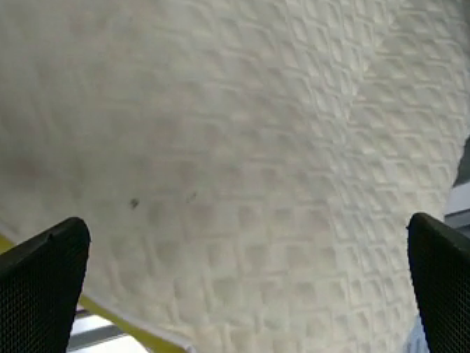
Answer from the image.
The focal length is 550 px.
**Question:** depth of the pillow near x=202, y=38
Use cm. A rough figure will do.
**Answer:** 19

